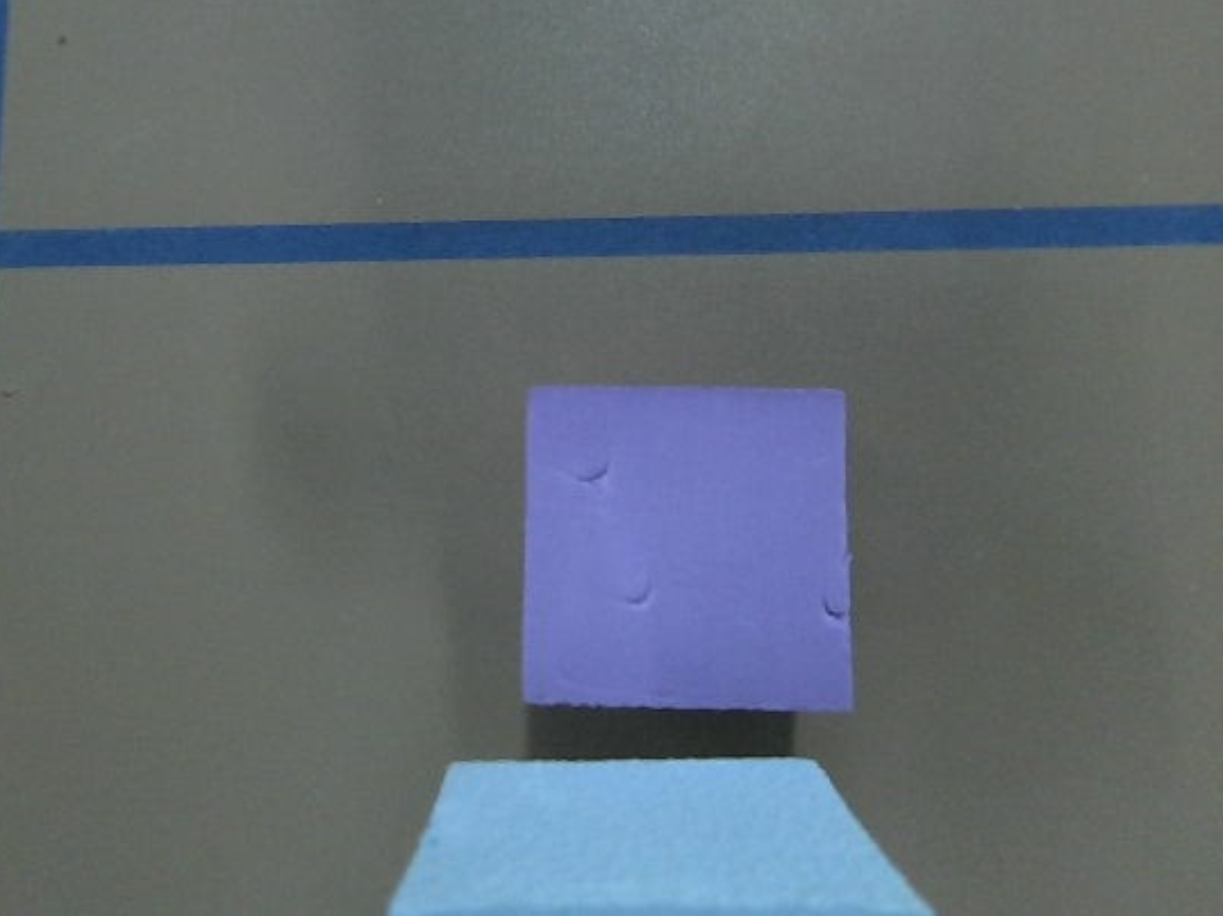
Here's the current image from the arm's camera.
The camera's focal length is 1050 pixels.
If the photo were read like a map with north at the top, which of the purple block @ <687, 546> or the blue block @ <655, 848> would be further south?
the blue block
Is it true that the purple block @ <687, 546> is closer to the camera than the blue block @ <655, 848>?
no
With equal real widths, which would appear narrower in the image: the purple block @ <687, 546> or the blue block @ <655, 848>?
the purple block
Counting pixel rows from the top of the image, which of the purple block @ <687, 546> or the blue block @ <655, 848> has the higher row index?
the blue block
